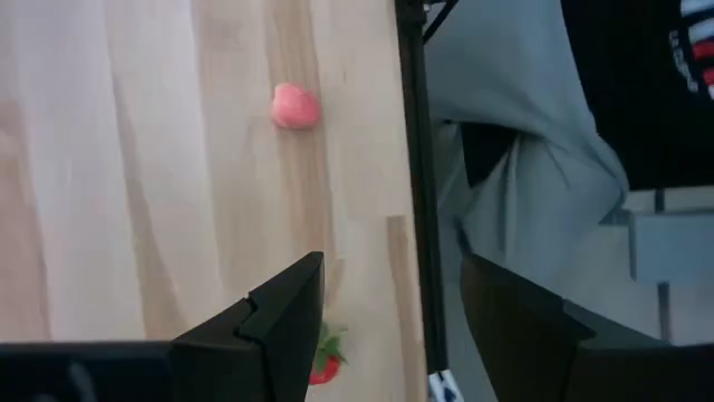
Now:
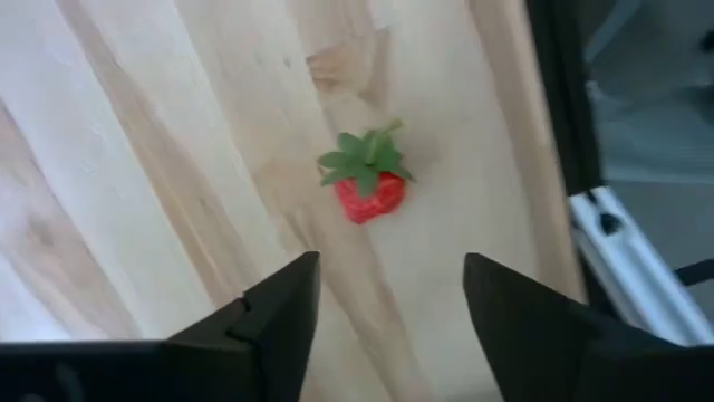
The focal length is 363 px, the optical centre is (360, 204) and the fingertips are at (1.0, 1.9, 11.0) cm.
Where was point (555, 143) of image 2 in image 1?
[425, 343]
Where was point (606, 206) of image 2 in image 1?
[448, 382]
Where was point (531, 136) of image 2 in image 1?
[411, 333]
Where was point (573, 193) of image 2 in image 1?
[431, 373]
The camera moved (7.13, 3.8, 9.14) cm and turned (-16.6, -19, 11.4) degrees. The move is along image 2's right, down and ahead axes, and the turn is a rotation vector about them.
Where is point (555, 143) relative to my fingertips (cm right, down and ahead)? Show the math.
Match in image 1: (425, 343)
Lens distortion: small
Without the rotation = (425, 343) rotated by (16.6, 19, -11.4) degrees = (572, 213)
Shift in y = 213 - 143 = 70 px
Pixels from centre = 213 - 204 = 9 px
Depth = (focal length * move down - pixels from centre * move ahead) / shift = (363 * 3.8 - 9 * 9.14) / 70 = (1379.4 - 82.26) / 70 = 1297.14 / 70 = 18.5 cm
Right of the camera = (x - centre x) * depth / focal length = (555 - 360) * 18.5 / 363 = 9.9 cm
Down from the camera = (y - centre y) * depth / focal length = (143 - 204) * 18.5 / 363 = -3.1 cm
Offset = (right, down, depth) - fingertips = (9.9, -3.1, 18.5) - (1.0, 1.9, 11.0) = (8.9, -5.0, 7.5) cm
Is that point where the fingertips would close? no
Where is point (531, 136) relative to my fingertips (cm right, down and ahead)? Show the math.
Match in image 1: (411, 333)
Lens distortion: small
Without the rotation = (411, 333) rotated by (16.6, 19, -11.4) degrees = (554, 205)
Shift in y = 205 - 136 = 69 px
Pixels from centre = 205 - 204 = 1 px
Depth = (focal length * move down - pixels from centre * move ahead) / shift = (363 * 3.8 - 1 * 9.14) / 69 = (1379.4 - 9.14) / 69 = 1370.26 / 69 = 19.9 cm
Right of the camera = (x - centre x) * depth / focal length = (531 - 360) * 19.9 / 363 = 9.4 cm
Down from the camera = (y - centre y) * depth / focal length = (136 - 204) * 19.9 / 363 = -3.7 cm
Offset = (right, down, depth) - fingertips = (9.4, -3.7, 19.9) - (1.0, 1.9, 11.0) = (8.4, -5.6, 8.9) cm
Is that point where the fingertips would close? no
